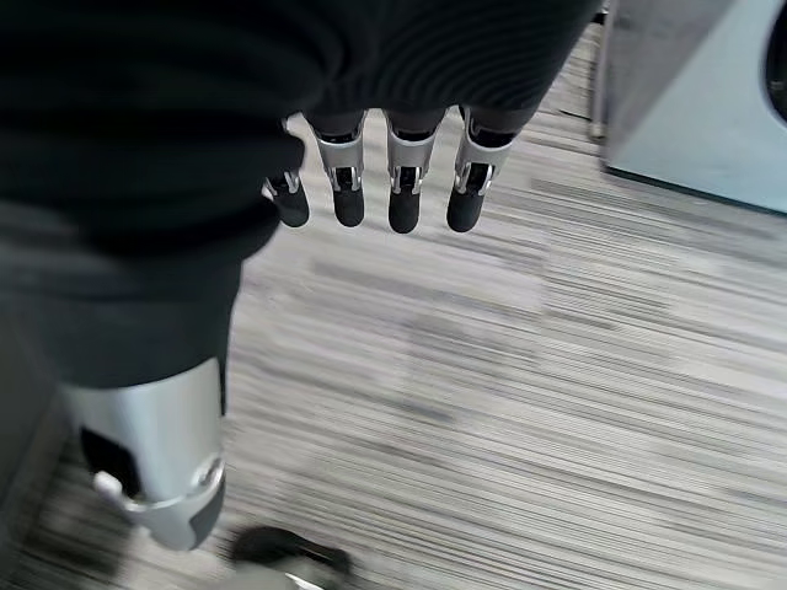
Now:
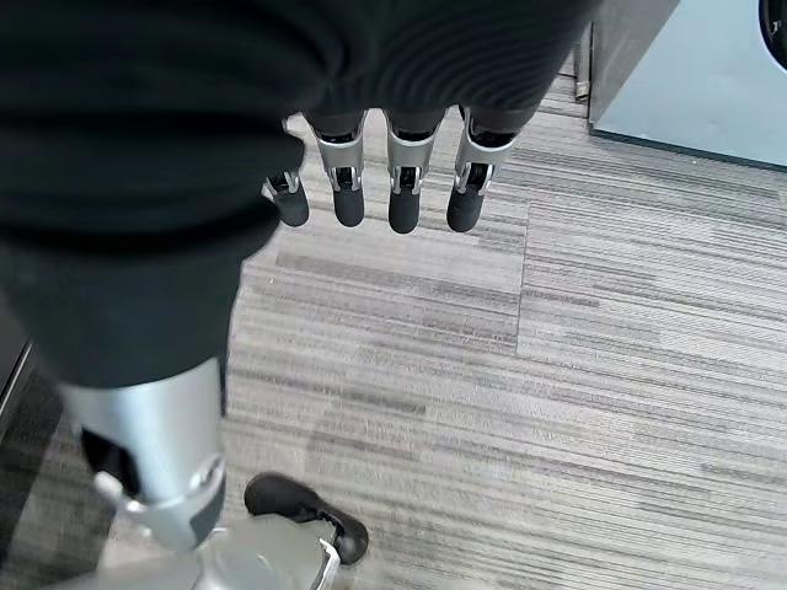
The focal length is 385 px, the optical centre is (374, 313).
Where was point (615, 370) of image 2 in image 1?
[631, 391]
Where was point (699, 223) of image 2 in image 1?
[705, 258]
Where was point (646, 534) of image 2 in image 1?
[666, 551]
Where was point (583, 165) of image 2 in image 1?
[597, 198]
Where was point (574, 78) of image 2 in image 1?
[588, 119]
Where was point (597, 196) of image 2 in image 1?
[610, 227]
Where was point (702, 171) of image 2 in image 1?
[708, 212]
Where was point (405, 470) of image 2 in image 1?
[428, 476]
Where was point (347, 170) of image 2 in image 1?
on the gripper
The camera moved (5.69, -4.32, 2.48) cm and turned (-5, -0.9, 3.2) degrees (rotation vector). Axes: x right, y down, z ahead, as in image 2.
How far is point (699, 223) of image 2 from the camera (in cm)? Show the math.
Match in image 1: (705, 258)
Lens distortion: small
Without the rotation = (705, 258) rotated by (5, 0.9, -3.2) degrees = (717, 203)
Parallax in y = 203 − 223 = -20 px
Pixels from centre = 203 − 313 = -110 px
Depth = (focal length × move down − pixels from centre × move ahead) / parallax = (385 × (-4.32) − (-110) × 2.48) / (-20) = (-1663.2 − (-272.8)) / (-20) = -1390.4 / (-20) = 69.5 cm
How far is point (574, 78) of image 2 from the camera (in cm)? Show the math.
Match in image 1: (588, 119)
Lens distortion: small
Without the rotation = (588, 119) rotated by (5, 0.9, -3.2) degrees = (595, 60)
Parallax in x = 595 − 574 = 21 px
Pixels from centre = 595 − 374 = 221 px
Depth = (focal length × move right − pixels from centre × move ahead) / parallax = (385 × 5.69 − 221 × 2.48) / 21 = (2190.65 − 548.08) / 21 = 1642.57 / 21 = 78.2 cm
